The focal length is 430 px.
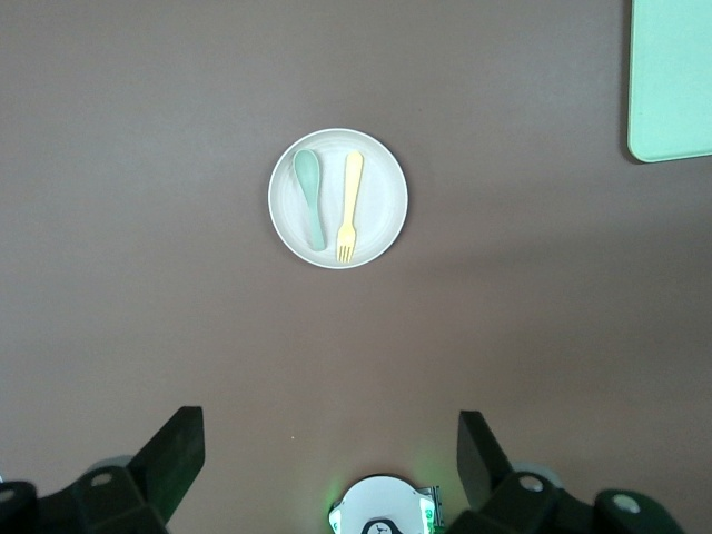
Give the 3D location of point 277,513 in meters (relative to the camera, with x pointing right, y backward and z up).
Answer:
(-0.147, -0.771, -0.435)

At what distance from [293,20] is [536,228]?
1.499ft

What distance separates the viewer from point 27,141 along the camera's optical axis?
61.7 cm

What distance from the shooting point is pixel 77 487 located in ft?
0.334

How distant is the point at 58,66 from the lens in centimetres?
59.4

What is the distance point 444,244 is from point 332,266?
174 mm

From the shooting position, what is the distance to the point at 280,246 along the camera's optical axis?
2.153 ft

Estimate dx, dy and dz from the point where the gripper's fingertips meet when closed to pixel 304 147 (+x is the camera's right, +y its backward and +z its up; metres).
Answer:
(-0.069, -0.453, 0.240)

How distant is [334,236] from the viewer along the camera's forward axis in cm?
65.0

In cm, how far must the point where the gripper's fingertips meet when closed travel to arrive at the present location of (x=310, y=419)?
59.6

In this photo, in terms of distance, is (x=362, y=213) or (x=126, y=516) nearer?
(x=126, y=516)

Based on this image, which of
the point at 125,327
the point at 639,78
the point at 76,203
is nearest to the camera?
the point at 639,78

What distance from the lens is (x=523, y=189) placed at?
0.636 metres

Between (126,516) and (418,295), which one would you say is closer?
(126,516)

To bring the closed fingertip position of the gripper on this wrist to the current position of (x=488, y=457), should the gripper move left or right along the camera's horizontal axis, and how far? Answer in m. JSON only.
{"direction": "right", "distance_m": 0.046}

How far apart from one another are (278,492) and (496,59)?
0.780m

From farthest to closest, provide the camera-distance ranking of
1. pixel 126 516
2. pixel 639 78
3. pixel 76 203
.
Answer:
pixel 76 203, pixel 639 78, pixel 126 516

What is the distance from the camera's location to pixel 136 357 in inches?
27.49

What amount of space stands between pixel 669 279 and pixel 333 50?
0.614m

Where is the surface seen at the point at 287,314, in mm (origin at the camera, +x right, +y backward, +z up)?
(-113, -681, -67)

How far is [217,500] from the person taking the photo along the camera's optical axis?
2.504 ft

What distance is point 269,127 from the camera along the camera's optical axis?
0.615m

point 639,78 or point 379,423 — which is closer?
point 639,78

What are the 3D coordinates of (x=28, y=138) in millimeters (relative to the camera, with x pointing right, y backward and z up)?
(-477, -616, 192)

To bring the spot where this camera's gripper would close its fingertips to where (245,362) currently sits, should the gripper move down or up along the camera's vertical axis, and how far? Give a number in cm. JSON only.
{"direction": "down", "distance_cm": 8.5}

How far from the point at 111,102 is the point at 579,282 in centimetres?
74.1

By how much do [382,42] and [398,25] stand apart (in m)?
0.032
